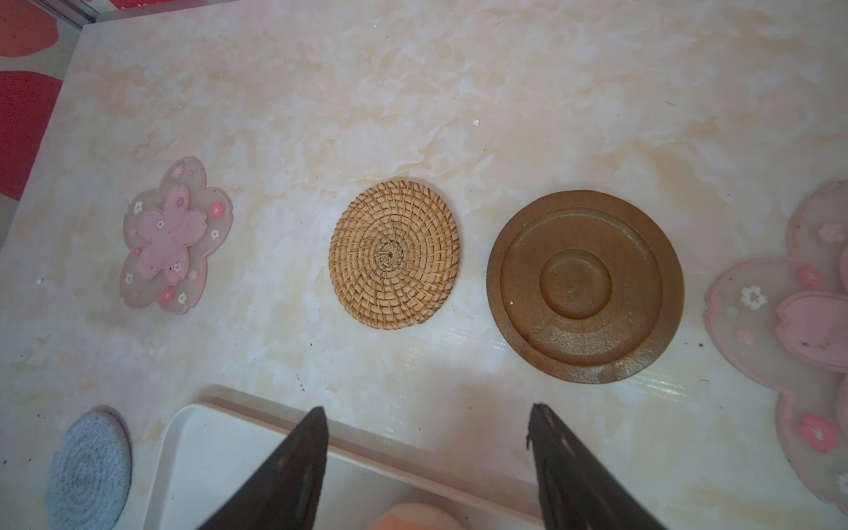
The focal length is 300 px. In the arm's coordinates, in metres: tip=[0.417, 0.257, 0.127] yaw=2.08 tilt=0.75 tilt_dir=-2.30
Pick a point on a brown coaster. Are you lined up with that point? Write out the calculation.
Brown coaster: at (584, 274)
Spot straight below the gripper: (473, 379)
Gap right in the image ≈ 0.071 m
Gap up in the image ≈ 0.062 m
Image right, in the arm's axes = (cos(yaw), sin(yaw)) = (cos(2.08), sin(2.08)) = (-0.487, 0.873)
Image up, in the arm's axes = (-sin(yaw), cos(yaw)) = (-0.873, -0.487)
Move = gap right × image right + gap up × image up = 0.071 × (-0.487, 0.873) + 0.062 × (-0.873, -0.487) = (-0.089, 0.032) m
Goal = tip + move = (0.417, 0.257) + (-0.089, 0.032) = (0.328, 0.289) m
Length of the move = √((-0.089)² + 0.032²) = 0.095 m
Lined up (within 0.02 m)? 0.095 ≥ 0.02, so no
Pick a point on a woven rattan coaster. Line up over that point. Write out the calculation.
Woven rattan coaster: at (395, 238)
Spot straight below the gripper: (473, 379)
Gap right in the image ≈ -0.055 m
Gap up in the image ≈ 0.094 m
Image right, in the arm's axes = (cos(yaw), sin(yaw)) = (cos(2.08), sin(2.08)) = (-0.487, 0.873)
Image up, in the arm's axes = (-sin(yaw), cos(yaw)) = (-0.873, -0.487)
Move = gap right × image right + gap up × image up = -0.055 × (-0.487, 0.873) + 0.094 × (-0.873, -0.487) = (-0.055, -0.094) m
Goal = tip + move = (0.417, 0.257) + (-0.055, -0.094) = (0.362, 0.163) m
Length of the move = √((-0.055)² + (-0.094)²) = 0.109 m
Lined up already (within 0.02 m)? 0.109 ≥ 0.02, so no
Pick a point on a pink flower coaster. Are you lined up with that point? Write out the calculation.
Pink flower coaster: at (178, 219)
Spot straight below the gripper: (473, 379)
Gap right in the image ≈ -0.299 m
Gap up in the image ≈ 0.131 m
Image right, in the arm's axes = (cos(yaw), sin(yaw)) = (cos(2.08), sin(2.08)) = (-0.487, 0.873)
Image up, in the arm's axes = (-sin(yaw), cos(yaw)) = (-0.873, -0.487)
Move = gap right × image right + gap up × image up = -0.299 × (-0.487, 0.873) + 0.131 × (-0.873, -0.487) = (0.031, -0.325) m
Goal = tip + move = (0.417, 0.257) + (0.031, -0.325) = (0.448, -0.068) m
Length of the move = √(0.031² + (-0.325)²) = 0.326 m
Lined up (within 0.02 m)? 0.326 ≥ 0.02, so no
